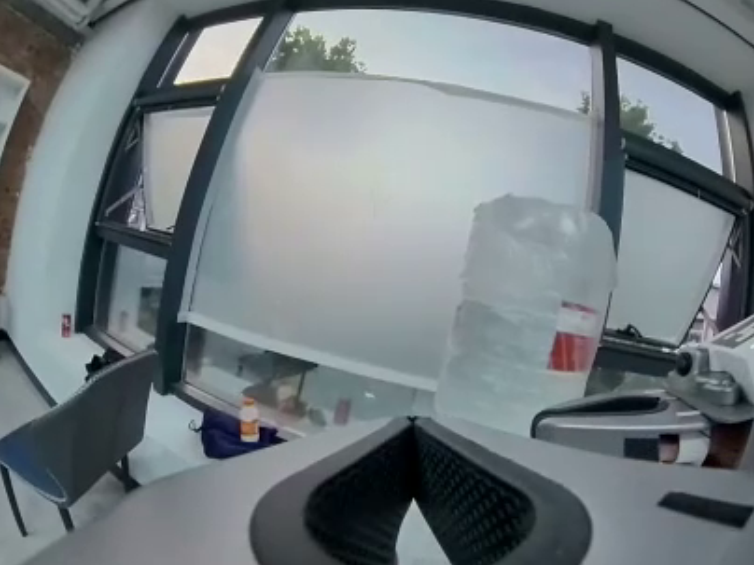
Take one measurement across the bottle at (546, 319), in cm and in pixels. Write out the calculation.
True span ~ 22.7 cm
Endpoints: (460, 301), (601, 332)
Span in the image = sqrt((601 - 460)**2 + (332 - 301)**2) = 144 px
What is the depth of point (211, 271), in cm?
112.7
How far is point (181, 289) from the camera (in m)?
1.08
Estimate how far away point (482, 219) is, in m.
0.46
